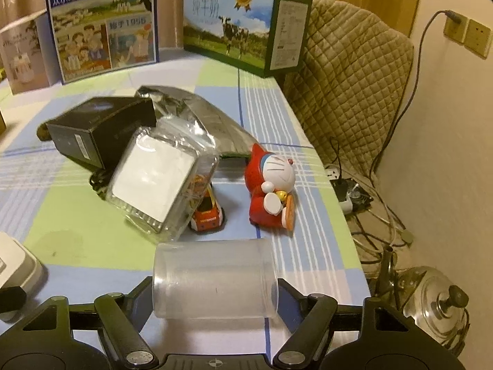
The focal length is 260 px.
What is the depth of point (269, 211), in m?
0.197
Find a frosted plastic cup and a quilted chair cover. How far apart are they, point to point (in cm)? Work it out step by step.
Frosted plastic cup: pixel (205, 278), depth ≈ 13.0 cm
Quilted chair cover: pixel (345, 92), depth ≈ 60.6 cm
Gap in the image plane ≈ 54.4 cm
Depth gap = 60.6 − 13.0 = 47.6 cm
Total distance = √(gap in the image plane² + depth gap²) = √(54.4² + 47.6²) = 72.3 cm
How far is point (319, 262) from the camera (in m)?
0.204
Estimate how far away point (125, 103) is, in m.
0.236
